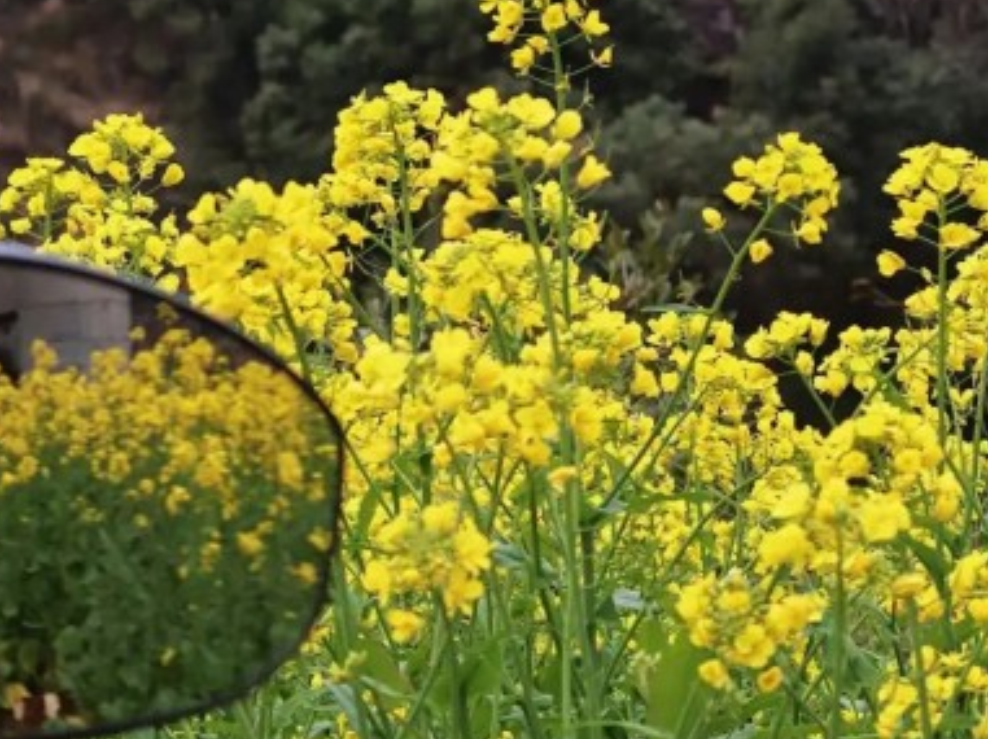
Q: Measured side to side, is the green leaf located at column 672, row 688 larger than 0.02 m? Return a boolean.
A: True
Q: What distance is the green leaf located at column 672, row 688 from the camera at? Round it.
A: Estimated at 2.1 m.
